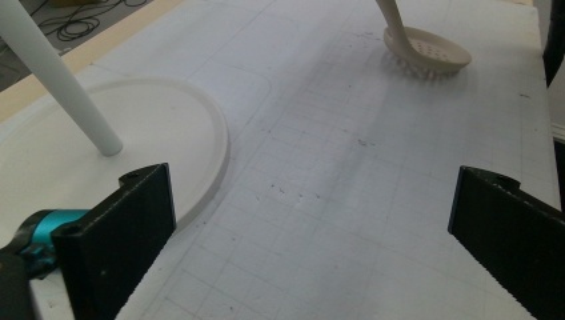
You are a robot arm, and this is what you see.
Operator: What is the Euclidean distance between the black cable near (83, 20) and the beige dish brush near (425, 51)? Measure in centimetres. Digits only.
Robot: 212.5
